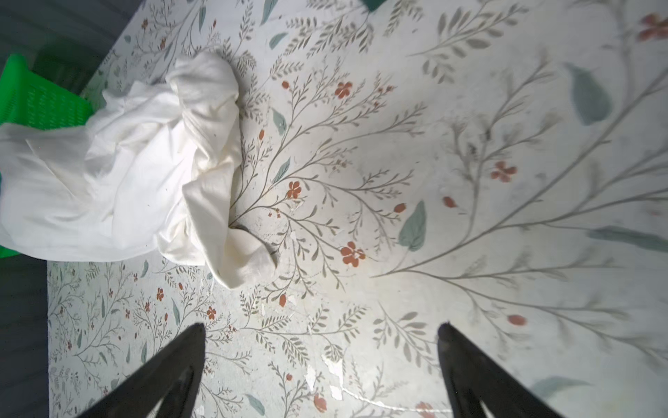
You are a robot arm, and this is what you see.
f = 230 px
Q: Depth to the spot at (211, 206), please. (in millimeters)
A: Estimated at 212 millimeters.
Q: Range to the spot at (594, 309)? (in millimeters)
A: 118 millimeters, roughly.
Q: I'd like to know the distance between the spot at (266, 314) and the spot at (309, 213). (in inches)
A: It's about 3.9 inches.
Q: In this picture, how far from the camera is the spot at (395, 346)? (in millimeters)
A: It's 162 millimeters away.
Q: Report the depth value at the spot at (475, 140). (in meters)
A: Maybe 0.147 meters.
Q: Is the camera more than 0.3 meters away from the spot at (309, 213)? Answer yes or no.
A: No
